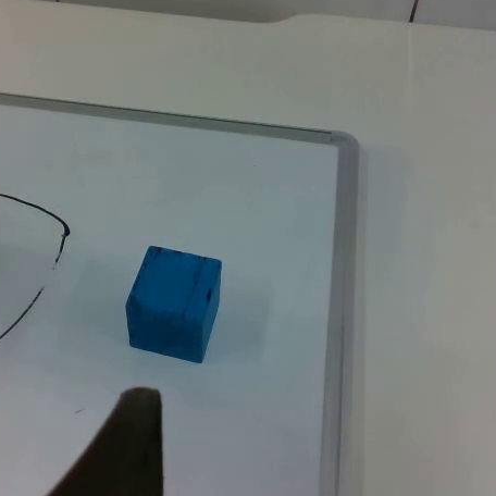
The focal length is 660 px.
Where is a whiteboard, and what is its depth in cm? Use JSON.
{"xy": [251, 197], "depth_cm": 51.7}
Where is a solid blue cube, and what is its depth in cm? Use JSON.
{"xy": [172, 307], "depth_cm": 39.1}
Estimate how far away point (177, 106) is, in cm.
59.3
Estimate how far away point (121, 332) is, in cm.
43.9
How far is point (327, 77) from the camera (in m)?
0.618
